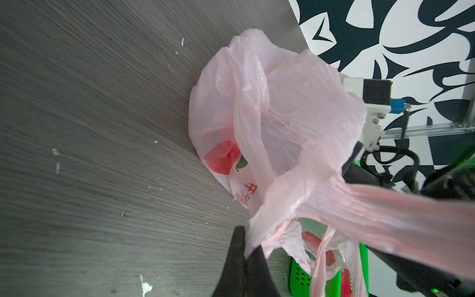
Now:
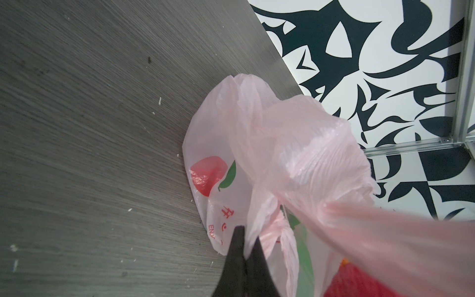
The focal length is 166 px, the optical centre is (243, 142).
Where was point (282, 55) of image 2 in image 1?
[299, 22]
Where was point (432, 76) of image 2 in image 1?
[456, 53]
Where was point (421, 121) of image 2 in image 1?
[436, 103]
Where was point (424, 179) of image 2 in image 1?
[431, 163]
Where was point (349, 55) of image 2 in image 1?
[371, 25]
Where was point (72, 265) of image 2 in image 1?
[107, 180]
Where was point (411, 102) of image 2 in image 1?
[428, 82]
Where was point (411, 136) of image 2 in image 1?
[423, 120]
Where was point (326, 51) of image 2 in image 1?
[347, 20]
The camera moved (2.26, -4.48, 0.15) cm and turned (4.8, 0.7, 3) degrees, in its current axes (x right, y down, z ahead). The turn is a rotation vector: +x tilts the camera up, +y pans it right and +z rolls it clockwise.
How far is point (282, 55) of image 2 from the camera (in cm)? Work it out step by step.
Match in image 1: (299, 22)
Lens distortion: small, but non-square pixels can throw off triangulation
Depth by eye: about 55.6 cm
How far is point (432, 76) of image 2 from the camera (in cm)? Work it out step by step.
Match in image 1: (456, 53)
Lens distortion: small, but non-square pixels can throw off triangulation
Depth by eye: about 52.0 cm
